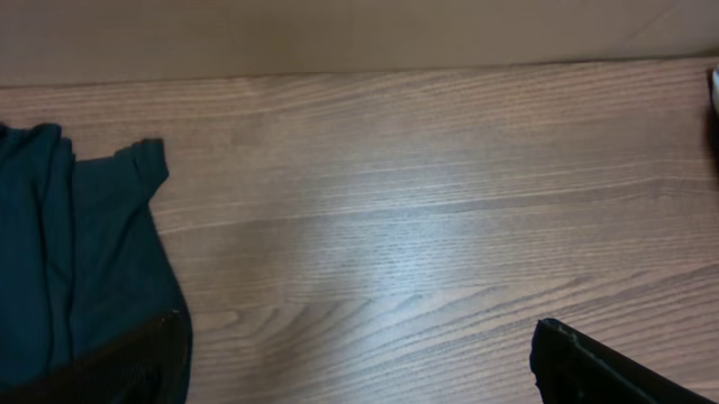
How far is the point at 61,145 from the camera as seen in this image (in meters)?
0.37

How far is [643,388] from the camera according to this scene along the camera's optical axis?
0.198 feet

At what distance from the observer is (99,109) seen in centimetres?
38.9

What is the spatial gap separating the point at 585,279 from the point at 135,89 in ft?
1.75

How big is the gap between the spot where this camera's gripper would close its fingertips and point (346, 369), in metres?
0.29

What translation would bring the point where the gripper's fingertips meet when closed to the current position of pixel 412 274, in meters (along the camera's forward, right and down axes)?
(0.286, 0.055, 0.041)

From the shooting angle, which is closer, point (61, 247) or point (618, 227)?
point (61, 247)

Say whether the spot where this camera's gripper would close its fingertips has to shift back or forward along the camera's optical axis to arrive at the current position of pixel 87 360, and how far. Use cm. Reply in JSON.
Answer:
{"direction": "back", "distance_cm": 3.0}

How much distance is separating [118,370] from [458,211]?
0.36 meters

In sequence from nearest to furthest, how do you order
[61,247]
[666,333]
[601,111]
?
1. [61,247]
2. [666,333]
3. [601,111]

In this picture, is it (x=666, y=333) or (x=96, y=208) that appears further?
(x=666, y=333)

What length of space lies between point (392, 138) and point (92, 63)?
309 mm

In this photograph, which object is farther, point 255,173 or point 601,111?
point 601,111

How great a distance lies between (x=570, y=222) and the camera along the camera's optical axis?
1.327 ft

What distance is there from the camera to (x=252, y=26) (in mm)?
315

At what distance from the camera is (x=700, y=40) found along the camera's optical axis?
430mm

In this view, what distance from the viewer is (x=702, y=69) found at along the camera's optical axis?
455 mm

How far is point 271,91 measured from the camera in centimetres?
40.8

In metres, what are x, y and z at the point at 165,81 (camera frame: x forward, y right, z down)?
(0.400, -0.216, -0.134)

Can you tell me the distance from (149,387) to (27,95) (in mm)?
460

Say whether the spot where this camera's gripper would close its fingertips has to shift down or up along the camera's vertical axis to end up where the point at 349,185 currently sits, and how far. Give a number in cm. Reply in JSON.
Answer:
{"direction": "up", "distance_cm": 5.2}

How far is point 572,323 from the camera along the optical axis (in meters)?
0.38

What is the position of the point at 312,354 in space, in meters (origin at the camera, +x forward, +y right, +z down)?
(0.359, -0.047, 0.149)

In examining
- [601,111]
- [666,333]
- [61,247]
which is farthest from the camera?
[601,111]

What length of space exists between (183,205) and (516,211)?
35.6cm

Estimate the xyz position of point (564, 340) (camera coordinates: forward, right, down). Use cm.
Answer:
(8.2, 4.6, 3.1)

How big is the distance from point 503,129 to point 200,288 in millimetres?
371
